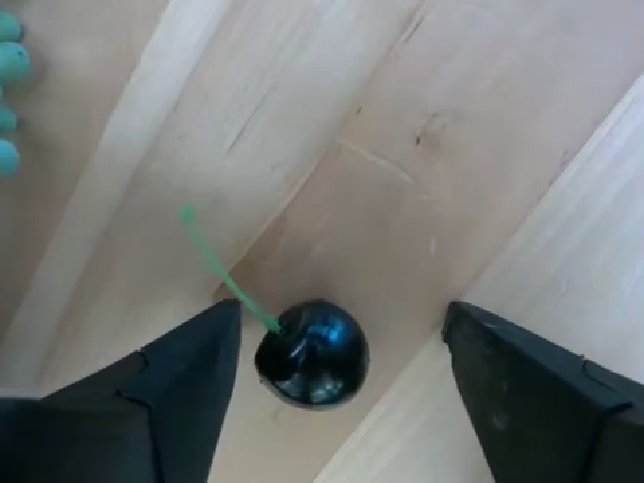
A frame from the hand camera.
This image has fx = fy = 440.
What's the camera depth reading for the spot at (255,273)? 9.6 cm
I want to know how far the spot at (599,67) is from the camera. 8.4 cm
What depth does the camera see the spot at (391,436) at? 10.6 cm
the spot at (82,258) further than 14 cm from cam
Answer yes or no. no
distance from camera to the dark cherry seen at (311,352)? 8.8 cm
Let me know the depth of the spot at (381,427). 10.5 cm
